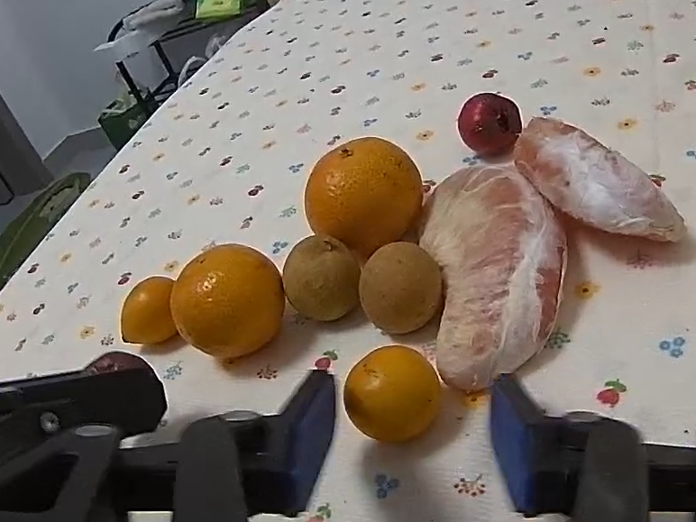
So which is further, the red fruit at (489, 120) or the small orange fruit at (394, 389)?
red fruit
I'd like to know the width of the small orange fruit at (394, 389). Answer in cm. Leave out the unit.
2.5
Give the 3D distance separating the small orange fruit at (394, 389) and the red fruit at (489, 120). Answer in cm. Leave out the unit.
12.5
